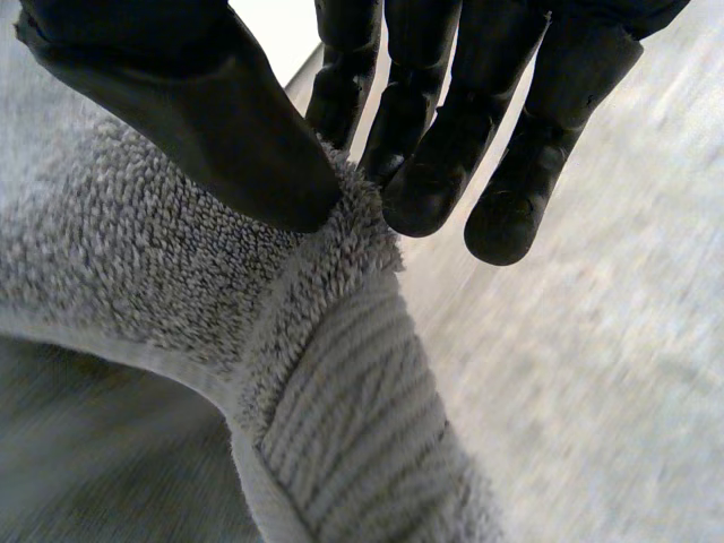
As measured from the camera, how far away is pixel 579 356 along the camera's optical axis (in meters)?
0.597

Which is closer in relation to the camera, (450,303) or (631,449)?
(631,449)

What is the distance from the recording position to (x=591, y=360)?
59.1 centimetres

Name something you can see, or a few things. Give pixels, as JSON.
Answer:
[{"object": "towel", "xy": [341, 420]}]

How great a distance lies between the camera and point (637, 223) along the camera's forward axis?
63.1cm

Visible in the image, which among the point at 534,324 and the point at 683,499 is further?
the point at 534,324

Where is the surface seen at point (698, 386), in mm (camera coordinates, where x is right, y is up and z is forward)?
(417, -145, 540)

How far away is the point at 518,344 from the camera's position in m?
0.630

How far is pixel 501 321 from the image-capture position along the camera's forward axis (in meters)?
0.649

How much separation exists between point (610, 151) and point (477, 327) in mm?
343

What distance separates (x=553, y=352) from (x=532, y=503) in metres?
0.196

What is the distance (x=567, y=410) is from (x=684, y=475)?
0.137m

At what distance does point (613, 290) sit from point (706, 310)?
107 mm

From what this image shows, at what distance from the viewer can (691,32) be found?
2.302ft

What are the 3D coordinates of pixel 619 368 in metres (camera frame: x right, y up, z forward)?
(0.341, -0.131, 0.576)

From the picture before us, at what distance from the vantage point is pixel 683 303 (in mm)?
576

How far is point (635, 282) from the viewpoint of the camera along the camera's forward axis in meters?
0.605
